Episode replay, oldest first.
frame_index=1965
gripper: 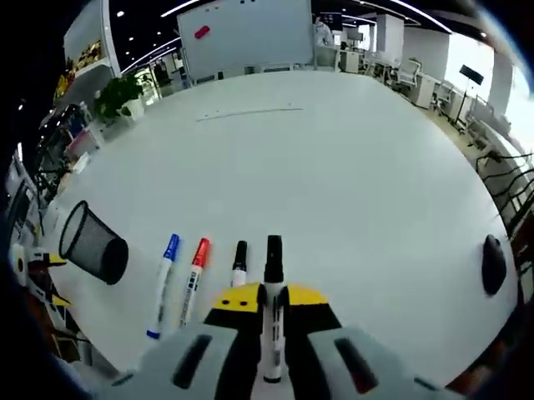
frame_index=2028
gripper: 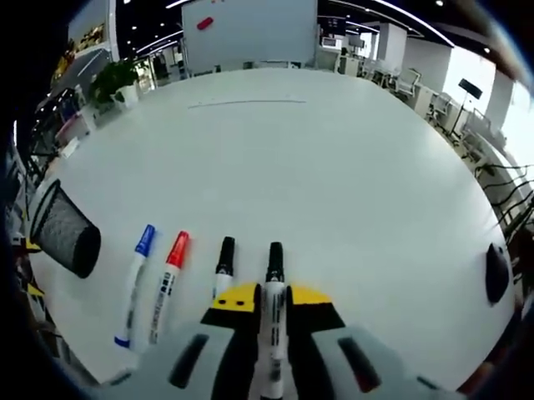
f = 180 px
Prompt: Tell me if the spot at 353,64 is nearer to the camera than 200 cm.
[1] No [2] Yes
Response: [1] No

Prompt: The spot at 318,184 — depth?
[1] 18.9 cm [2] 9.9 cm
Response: [1] 18.9 cm

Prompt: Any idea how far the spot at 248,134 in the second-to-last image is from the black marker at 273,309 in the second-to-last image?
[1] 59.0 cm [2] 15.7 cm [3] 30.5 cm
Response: [3] 30.5 cm

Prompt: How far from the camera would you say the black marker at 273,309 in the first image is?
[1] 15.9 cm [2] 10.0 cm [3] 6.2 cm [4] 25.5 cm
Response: [2] 10.0 cm

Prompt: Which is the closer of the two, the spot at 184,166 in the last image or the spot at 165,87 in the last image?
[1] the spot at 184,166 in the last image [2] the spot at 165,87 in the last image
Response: [1] the spot at 184,166 in the last image

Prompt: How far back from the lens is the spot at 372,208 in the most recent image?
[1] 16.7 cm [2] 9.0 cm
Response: [1] 16.7 cm

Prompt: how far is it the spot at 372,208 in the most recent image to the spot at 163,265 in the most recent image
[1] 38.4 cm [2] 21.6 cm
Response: [2] 21.6 cm

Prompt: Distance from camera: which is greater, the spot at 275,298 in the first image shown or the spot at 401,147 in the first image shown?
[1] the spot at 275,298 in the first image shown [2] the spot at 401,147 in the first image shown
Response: [2] the spot at 401,147 in the first image shown

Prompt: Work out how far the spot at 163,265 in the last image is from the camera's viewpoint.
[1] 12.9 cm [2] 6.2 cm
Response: [1] 12.9 cm

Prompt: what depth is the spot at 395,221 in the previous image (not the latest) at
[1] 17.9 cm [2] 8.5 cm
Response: [1] 17.9 cm

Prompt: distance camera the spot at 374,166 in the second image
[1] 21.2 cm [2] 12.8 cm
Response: [1] 21.2 cm

